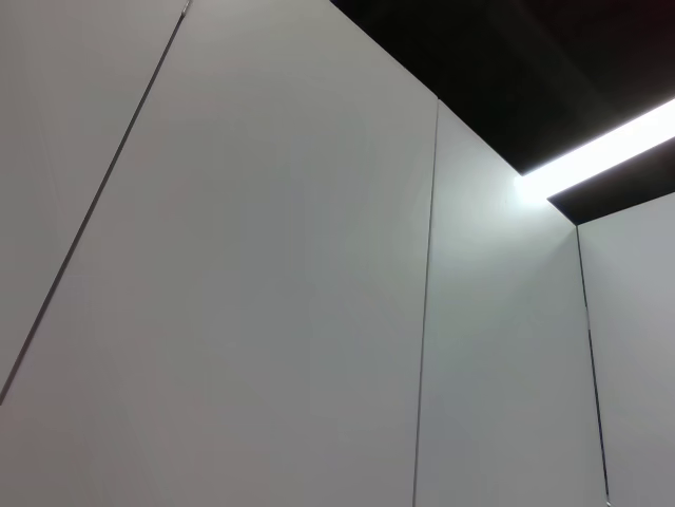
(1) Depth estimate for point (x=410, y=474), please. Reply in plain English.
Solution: From the lens, point (x=410, y=474) is about 68.6 cm away.
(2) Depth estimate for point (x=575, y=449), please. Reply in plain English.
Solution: From the lens, point (x=575, y=449) is about 91.8 cm away.
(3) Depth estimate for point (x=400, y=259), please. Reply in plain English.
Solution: From the lens, point (x=400, y=259) is about 81.6 cm away.
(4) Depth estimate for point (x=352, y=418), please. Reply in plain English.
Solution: From the lens, point (x=352, y=418) is about 66.3 cm away.
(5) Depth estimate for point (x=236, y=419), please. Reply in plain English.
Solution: From the lens, point (x=236, y=419) is about 57.3 cm away.
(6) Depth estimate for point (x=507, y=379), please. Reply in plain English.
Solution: From the lens, point (x=507, y=379) is about 87.3 cm away.
